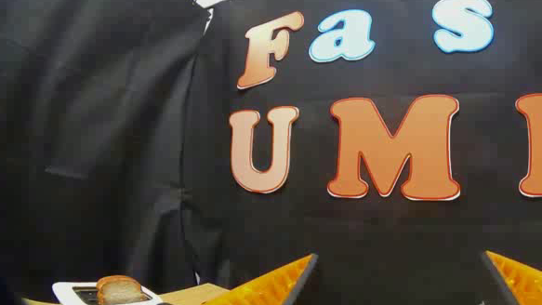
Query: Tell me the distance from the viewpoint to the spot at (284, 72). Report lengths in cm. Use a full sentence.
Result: The distance between the lens and the spot at (284, 72) is 108.5 centimeters.
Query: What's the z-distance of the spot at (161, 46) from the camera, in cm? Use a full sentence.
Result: The estimated depth of the spot at (161, 46) from the camera is 129.8 centimeters.
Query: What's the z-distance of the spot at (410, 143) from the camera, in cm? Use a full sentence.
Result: The spot at (410, 143) appears at a camera distance of 74.6 centimeters.
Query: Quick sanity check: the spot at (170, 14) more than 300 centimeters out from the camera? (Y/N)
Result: N
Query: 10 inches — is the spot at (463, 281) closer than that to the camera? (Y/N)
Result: N
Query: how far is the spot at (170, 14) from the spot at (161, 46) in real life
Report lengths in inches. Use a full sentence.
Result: The 3D distance between the spot at (161, 46) and the spot at (170, 14) comes to 8.8 inches.
